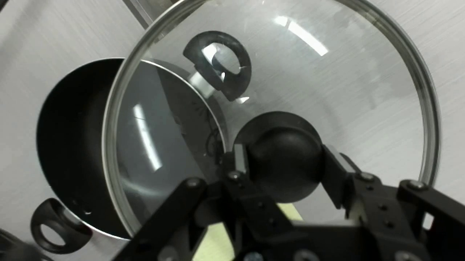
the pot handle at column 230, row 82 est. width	2.2 inches.
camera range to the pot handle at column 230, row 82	8.5 inches.
